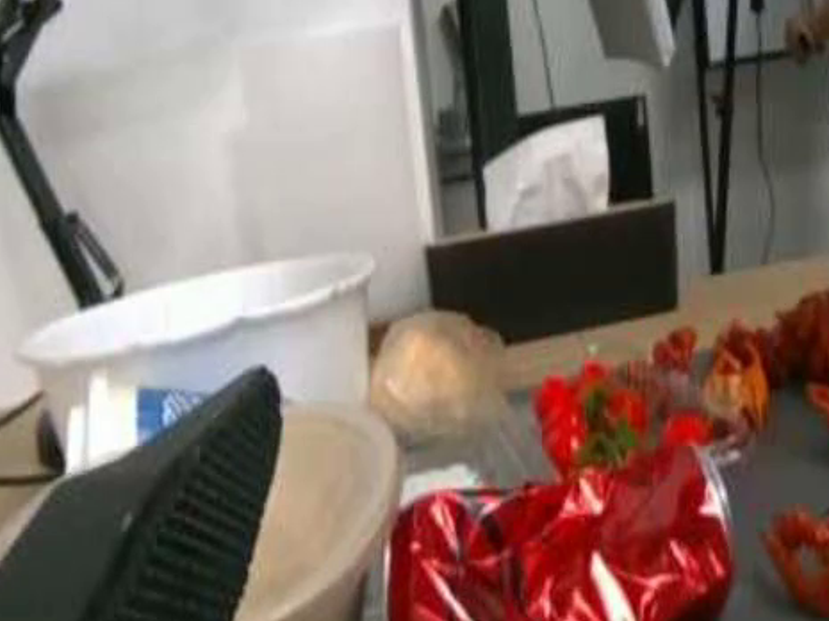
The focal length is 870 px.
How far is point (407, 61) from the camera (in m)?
0.822
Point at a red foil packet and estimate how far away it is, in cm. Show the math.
Position in the image: (551, 577)
Endpoints: (387, 608), (730, 540)
Apparent size = sqrt((730 - 387)^2 + (608 - 540)^2) = 350 px
Physical size ≈ 12.5 cm
Depth = focal length * physical size / apparent size = 870 * 12.5 / 350 = 31.1 cm
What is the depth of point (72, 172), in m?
0.815
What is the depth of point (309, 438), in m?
0.398
